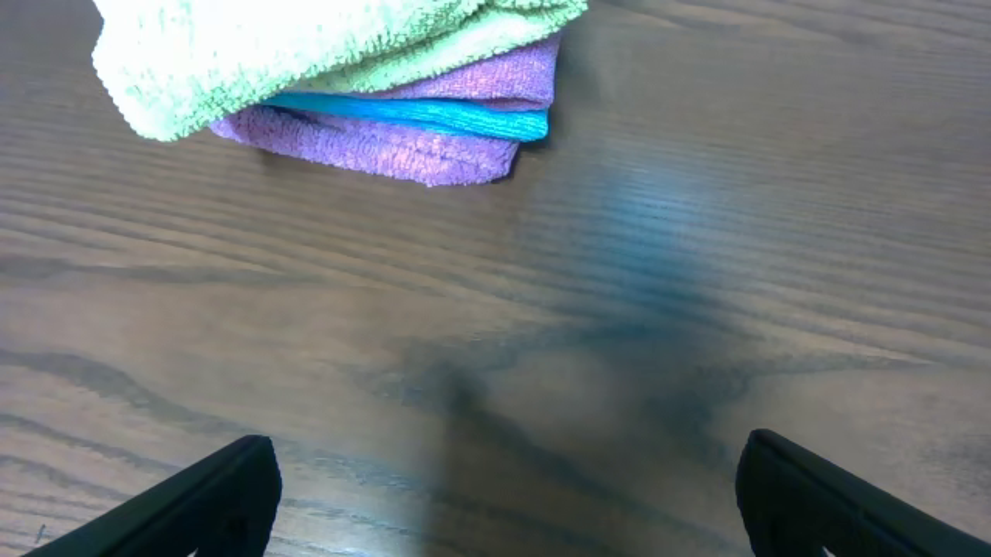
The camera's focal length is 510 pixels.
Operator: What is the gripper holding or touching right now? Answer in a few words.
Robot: Nothing, it is empty
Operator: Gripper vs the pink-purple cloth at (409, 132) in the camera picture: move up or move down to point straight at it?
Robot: up
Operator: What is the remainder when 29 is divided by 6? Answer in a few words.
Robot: The remainder is 5
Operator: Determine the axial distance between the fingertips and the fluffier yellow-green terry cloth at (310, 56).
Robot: approx. 107mm
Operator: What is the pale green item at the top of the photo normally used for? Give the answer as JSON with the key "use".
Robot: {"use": "wiping and drying surfaces"}
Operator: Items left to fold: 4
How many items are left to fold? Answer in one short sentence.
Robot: There are 4 items left to fold.
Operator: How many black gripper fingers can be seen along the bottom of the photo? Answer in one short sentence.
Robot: There are two black gripper fingers.
